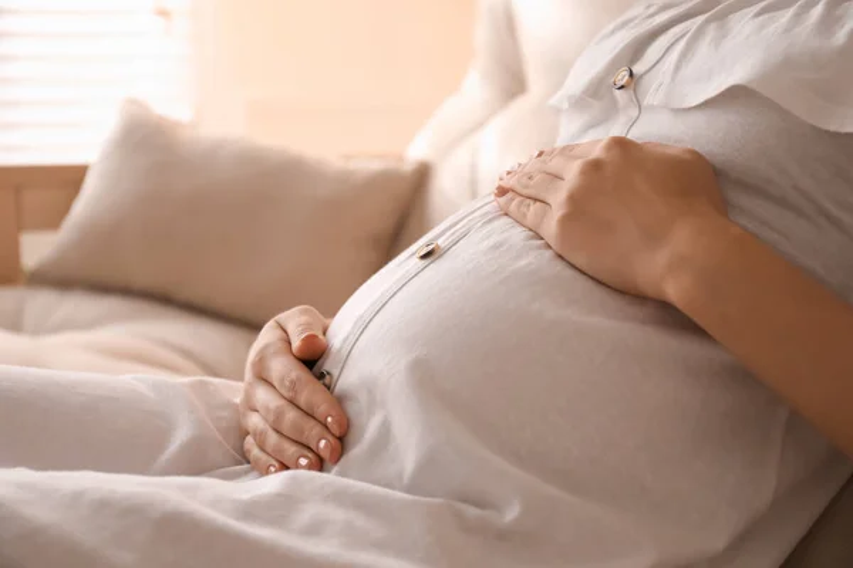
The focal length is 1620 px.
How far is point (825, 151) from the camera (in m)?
1.194
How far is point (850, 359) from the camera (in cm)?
109.5
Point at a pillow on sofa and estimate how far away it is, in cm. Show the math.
Pixel: (226, 222)
Edge pixels: (67, 219), (397, 225)
Span in pixels = sqrt((397 - 67)^2 + (225 - 219)^2) = 330 px
Real span: about 41.0 cm
Depth = focal length * real span / span in pixels = 1620 * 41.0 / 330 = 201.3 cm
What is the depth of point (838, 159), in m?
1.193
